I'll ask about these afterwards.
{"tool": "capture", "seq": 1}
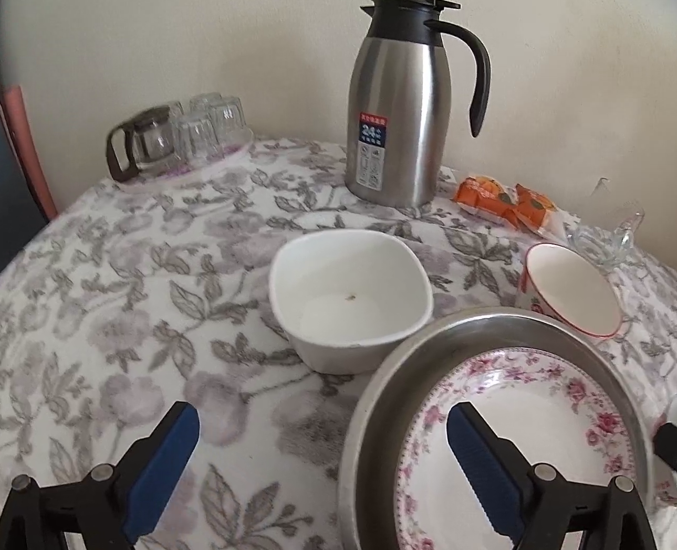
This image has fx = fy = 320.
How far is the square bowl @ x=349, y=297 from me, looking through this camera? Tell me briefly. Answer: Approximately 29.3 cm.
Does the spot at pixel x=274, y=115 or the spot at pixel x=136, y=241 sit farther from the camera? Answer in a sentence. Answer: The spot at pixel x=274, y=115, it's more distant.
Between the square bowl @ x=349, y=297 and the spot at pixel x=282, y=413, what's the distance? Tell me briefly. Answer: Close to 12.3 cm.
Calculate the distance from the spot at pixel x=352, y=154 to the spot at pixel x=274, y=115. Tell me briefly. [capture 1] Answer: About 28.4 cm apart.
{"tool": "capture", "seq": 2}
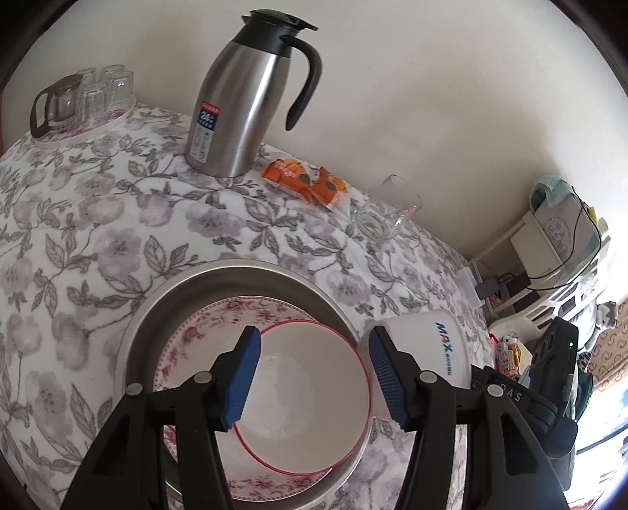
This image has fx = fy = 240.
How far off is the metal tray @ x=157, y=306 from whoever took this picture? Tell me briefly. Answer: 15.2 cm.
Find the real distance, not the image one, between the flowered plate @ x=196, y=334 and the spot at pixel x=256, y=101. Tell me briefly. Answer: 30.2 cm
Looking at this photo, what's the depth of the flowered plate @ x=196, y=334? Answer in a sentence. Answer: The depth is 17.2 cm.
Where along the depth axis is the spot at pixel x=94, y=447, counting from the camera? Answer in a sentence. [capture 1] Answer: That's 17.2 cm.
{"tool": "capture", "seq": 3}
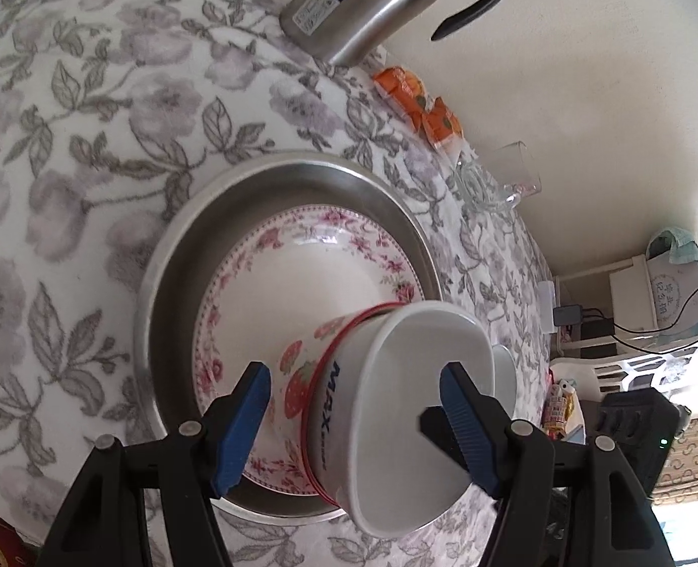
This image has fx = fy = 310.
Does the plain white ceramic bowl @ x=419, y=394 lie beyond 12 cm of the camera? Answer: Yes
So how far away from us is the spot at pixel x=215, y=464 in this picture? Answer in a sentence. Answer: The camera is 6.4 cm from the spot at pixel x=215, y=464.
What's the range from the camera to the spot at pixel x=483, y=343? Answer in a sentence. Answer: Its depth is about 15.9 cm.
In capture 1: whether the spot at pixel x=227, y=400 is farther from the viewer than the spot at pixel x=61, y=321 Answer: No
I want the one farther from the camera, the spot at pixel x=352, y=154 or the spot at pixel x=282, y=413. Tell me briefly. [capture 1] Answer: the spot at pixel x=352, y=154
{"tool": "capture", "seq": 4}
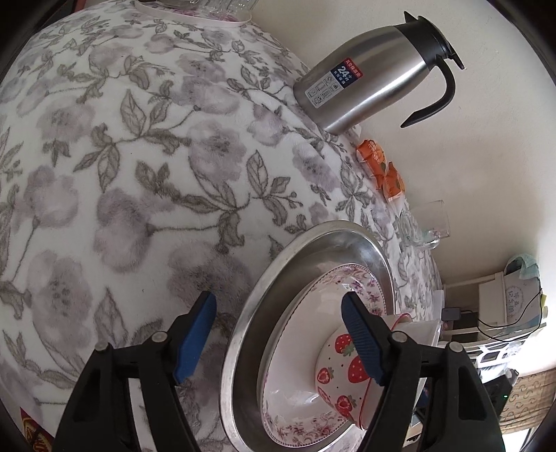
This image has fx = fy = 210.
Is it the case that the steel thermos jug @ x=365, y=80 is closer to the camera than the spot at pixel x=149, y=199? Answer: No
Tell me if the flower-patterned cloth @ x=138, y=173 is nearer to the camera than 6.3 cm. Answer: No
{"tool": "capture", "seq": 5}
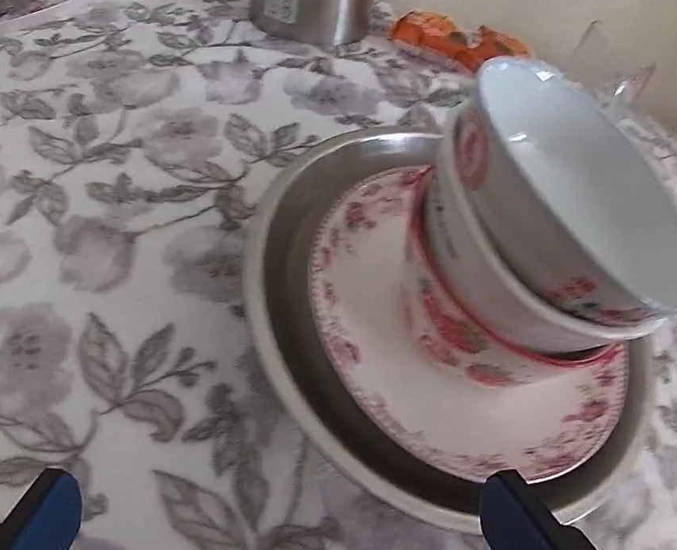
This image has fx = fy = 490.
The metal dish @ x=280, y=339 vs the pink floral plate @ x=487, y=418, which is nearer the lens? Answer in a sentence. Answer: The metal dish is closer.
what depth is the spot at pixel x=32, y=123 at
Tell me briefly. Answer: Estimated at 32.8 cm.
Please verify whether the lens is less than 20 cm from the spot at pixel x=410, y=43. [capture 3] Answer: No
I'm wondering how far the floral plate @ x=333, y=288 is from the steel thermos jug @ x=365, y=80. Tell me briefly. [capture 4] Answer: Close to 28.2 cm.
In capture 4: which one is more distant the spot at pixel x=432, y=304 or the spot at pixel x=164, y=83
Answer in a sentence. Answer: That's the spot at pixel x=432, y=304.
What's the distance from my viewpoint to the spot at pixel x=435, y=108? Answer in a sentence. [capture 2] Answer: It's roughly 38.9 cm from the lens.
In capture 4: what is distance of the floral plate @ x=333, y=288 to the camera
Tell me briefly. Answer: About 18.0 cm.
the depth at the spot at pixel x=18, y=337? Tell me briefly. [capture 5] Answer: Roughly 23.1 cm.
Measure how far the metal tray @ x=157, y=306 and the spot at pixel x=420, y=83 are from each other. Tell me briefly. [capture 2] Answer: Roughly 57.2 cm.
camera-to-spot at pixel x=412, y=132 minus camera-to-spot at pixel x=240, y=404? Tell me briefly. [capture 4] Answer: Close to 30.0 cm.
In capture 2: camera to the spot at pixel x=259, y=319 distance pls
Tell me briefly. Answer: 20.9 cm.
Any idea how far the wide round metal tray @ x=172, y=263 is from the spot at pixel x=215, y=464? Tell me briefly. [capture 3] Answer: Roughly 8.8 cm.
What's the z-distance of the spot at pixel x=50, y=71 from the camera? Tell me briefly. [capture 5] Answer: Somewhere near 37.8 cm.
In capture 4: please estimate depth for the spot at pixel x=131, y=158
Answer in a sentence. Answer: That's 14.1 cm.
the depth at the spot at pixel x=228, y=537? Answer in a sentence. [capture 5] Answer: It's 19.8 cm away.
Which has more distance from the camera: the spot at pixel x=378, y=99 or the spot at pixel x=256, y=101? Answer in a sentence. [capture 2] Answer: I'd go with the spot at pixel x=378, y=99.
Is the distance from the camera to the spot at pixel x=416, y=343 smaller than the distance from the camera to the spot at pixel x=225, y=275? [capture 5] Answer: Yes
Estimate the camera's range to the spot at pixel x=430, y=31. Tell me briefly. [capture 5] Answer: Maybe 45.9 cm.
